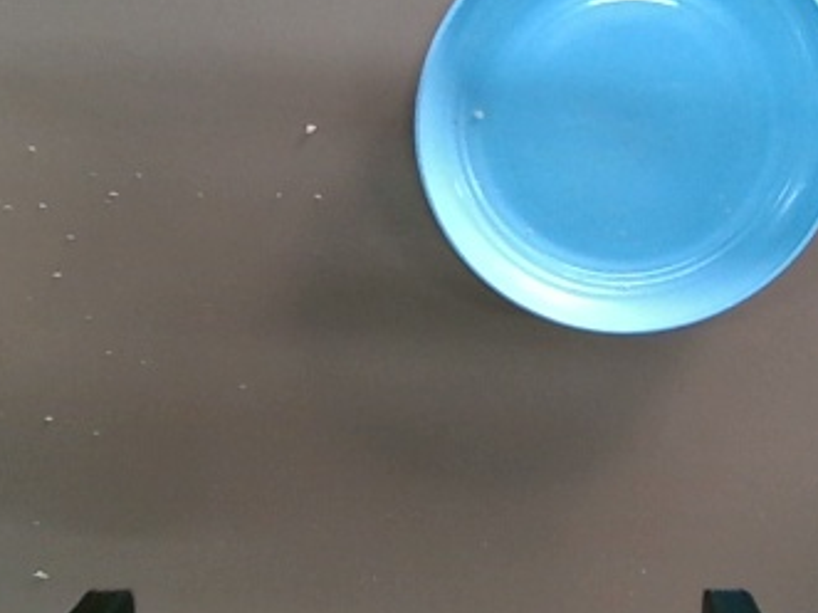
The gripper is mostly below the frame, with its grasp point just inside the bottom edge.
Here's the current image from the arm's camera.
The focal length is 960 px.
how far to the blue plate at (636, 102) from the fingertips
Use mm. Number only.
325
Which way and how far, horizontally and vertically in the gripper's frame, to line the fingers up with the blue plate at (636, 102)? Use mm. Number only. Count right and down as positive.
[82, -105]
